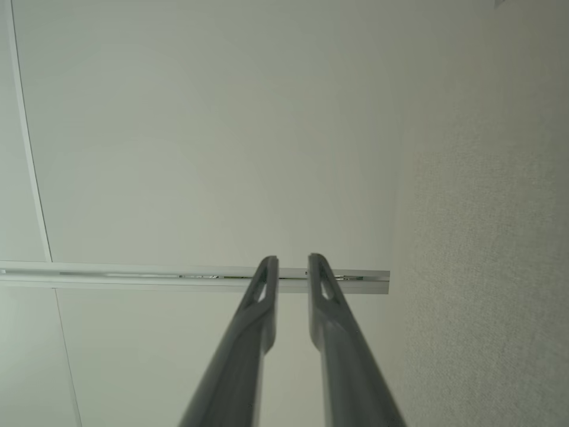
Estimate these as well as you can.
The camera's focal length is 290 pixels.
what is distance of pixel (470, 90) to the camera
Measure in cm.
About 24.5 centimetres from the camera.
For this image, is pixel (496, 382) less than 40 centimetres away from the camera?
Yes.
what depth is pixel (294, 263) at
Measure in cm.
Estimated at 79.8 centimetres.
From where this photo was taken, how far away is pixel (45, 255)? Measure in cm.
I'd say 80.4 centimetres.
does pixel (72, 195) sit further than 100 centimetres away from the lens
No.
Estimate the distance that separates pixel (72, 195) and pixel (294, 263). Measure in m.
0.622 metres or so.
